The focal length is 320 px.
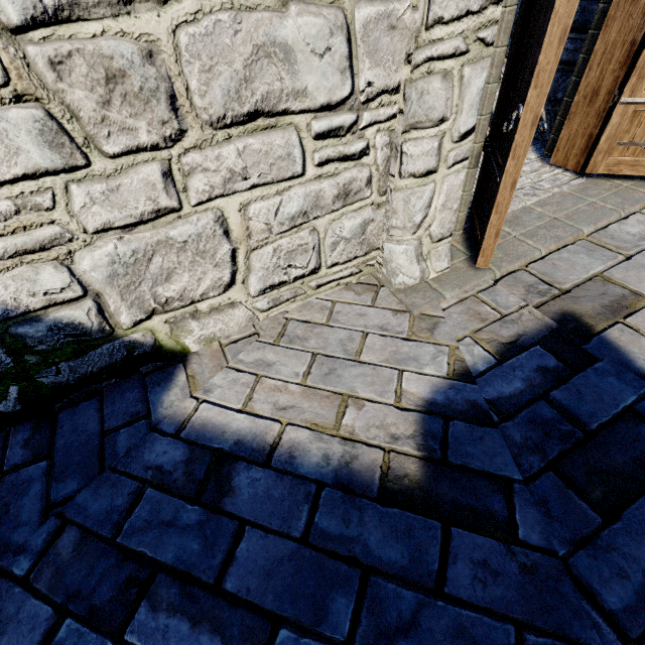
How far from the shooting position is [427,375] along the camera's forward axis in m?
2.05

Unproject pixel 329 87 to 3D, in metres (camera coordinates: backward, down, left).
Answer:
(-1.72, -1.26, -0.03)

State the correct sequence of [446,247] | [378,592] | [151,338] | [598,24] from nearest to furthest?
[378,592]
[151,338]
[446,247]
[598,24]

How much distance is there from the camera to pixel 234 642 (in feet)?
4.26

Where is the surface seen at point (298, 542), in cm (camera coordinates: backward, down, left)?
(-151, 103, 11)

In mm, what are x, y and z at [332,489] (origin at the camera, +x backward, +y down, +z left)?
(-1631, 843, -48)

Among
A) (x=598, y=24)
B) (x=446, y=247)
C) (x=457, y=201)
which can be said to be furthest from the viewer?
(x=598, y=24)

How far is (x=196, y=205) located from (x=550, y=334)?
95.1 inches

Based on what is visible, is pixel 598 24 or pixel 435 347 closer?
pixel 435 347

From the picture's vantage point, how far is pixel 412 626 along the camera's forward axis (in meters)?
1.27

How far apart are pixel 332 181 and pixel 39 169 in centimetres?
147

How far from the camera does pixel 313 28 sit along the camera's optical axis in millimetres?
1533

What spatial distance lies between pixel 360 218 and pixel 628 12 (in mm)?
3045

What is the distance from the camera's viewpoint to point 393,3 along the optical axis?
5.32ft

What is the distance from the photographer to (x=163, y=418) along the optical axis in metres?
2.02

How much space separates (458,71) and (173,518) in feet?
9.02

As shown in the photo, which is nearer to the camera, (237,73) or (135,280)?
(237,73)

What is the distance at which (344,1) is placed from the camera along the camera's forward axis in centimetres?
152

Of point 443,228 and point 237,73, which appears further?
point 443,228

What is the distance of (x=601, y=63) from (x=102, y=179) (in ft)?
14.3

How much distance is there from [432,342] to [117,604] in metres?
2.16

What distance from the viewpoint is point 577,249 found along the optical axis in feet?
9.12

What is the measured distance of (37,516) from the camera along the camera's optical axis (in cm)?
168
